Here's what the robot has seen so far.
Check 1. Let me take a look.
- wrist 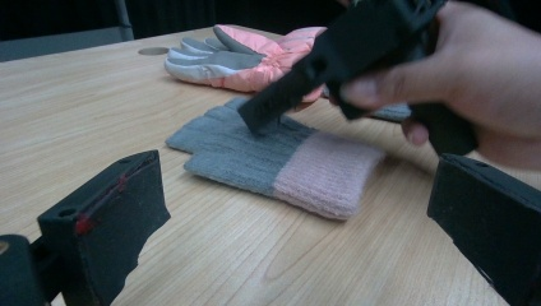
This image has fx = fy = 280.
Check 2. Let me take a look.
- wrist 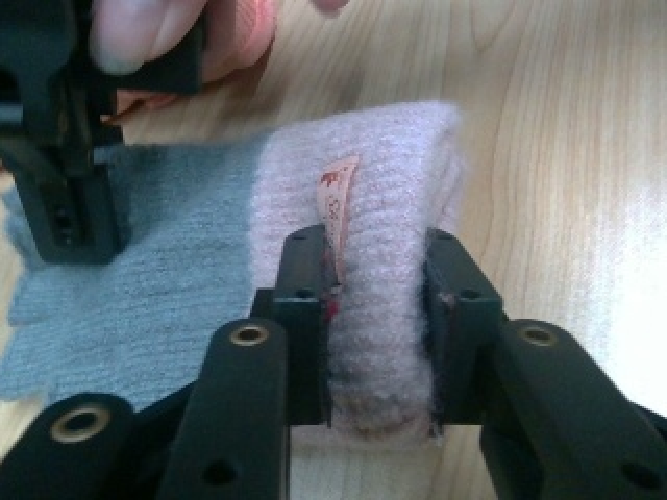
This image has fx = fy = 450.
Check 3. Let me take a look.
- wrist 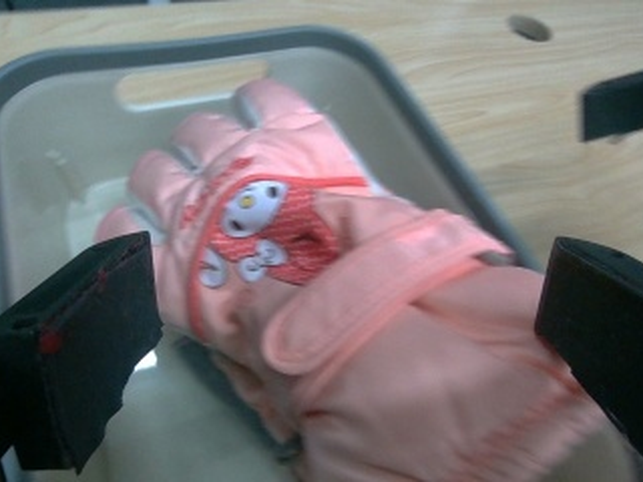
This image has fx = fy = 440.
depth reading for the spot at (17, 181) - 0.185 m
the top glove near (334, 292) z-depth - 0.122 m
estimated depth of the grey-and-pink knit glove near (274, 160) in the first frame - 0.193 m
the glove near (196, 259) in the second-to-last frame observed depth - 0.131 m
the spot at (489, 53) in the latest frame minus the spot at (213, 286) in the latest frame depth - 0.284 m
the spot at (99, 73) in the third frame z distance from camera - 0.212 m
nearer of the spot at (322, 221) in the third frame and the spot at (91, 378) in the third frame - the spot at (91, 378) in the third frame
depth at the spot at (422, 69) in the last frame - 0.398 m
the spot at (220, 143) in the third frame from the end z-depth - 0.210 m
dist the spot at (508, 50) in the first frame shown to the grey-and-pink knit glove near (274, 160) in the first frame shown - 0.139 m
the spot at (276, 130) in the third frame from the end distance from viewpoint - 0.222 m
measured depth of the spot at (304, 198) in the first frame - 0.171 m
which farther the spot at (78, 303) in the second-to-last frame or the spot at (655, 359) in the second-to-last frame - the spot at (78, 303) in the second-to-last frame
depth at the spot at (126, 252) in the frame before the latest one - 0.144 m
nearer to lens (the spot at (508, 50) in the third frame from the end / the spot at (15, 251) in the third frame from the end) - the spot at (15, 251) in the third frame from the end
